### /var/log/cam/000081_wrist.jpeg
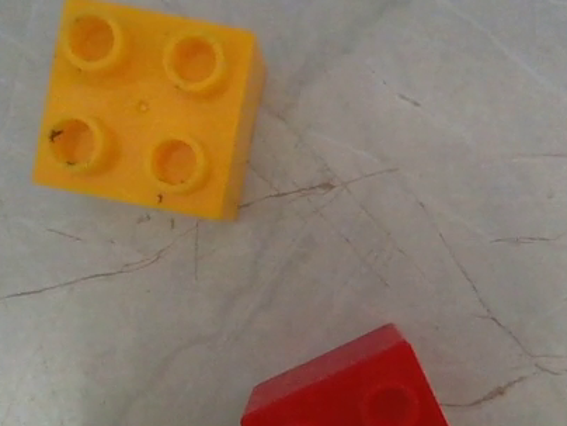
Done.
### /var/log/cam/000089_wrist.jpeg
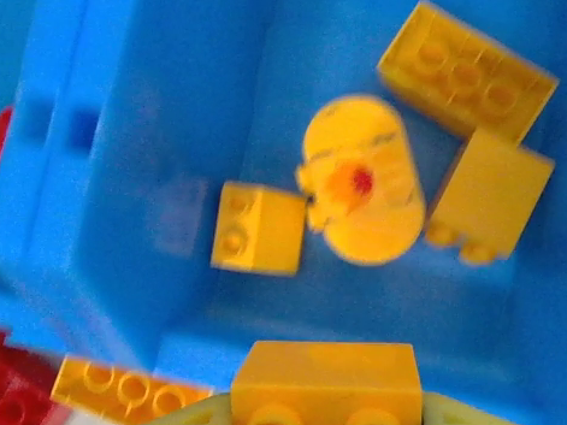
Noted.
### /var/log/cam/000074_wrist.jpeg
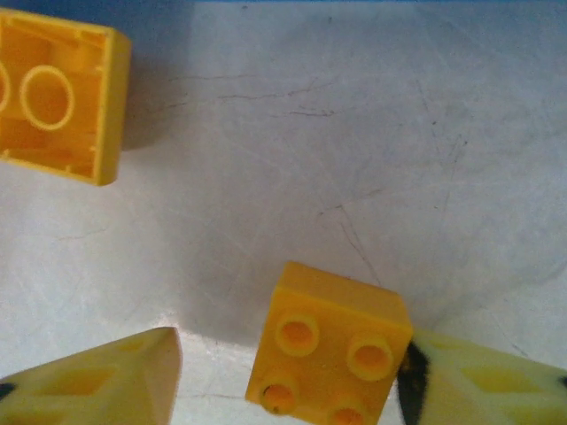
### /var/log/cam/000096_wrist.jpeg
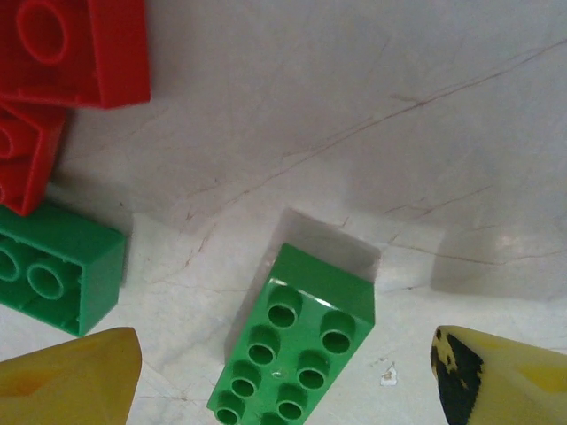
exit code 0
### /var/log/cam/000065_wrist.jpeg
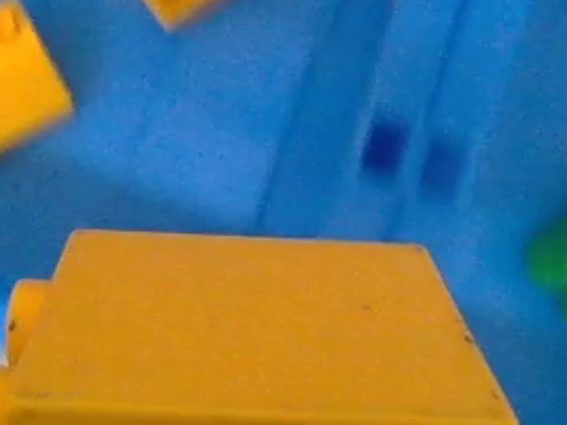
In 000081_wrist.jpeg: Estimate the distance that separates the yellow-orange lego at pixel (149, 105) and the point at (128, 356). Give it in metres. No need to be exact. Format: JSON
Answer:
{"value_m": 0.05}
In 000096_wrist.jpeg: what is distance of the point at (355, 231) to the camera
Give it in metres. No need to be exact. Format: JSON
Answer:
{"value_m": 0.10}
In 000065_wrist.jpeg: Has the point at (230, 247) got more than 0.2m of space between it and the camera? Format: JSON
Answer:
{"value": false}
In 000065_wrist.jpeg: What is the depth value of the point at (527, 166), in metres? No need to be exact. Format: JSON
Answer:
{"value_m": 0.27}
